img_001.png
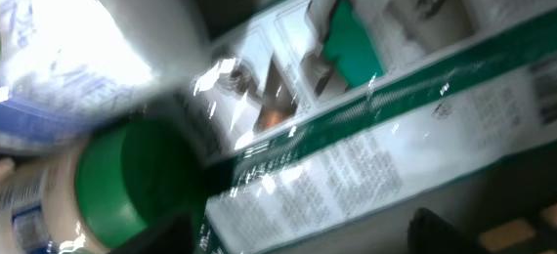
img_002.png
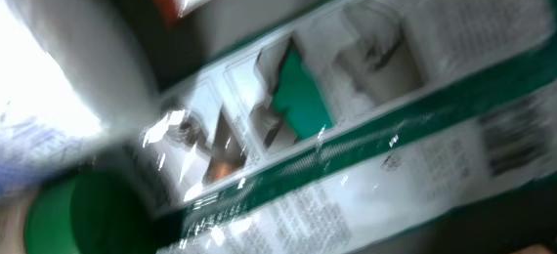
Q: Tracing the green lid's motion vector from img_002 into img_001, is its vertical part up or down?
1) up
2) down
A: 1
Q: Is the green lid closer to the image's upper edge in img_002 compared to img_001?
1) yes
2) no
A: 2
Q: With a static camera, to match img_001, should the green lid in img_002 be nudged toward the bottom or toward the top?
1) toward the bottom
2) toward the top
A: 2
